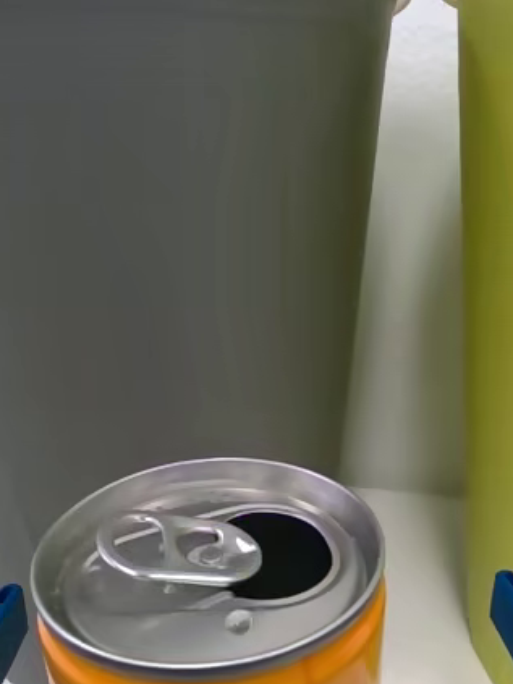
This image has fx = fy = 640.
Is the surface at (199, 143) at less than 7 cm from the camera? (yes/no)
no

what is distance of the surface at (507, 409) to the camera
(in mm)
Roughly 186 mm.

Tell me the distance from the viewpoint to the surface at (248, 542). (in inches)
3.9 in, roughly.

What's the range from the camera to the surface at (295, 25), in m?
Estimated at 0.150 m.

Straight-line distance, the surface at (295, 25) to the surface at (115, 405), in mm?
~102 mm

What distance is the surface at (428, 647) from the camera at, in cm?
Its depth is about 24.5 cm.

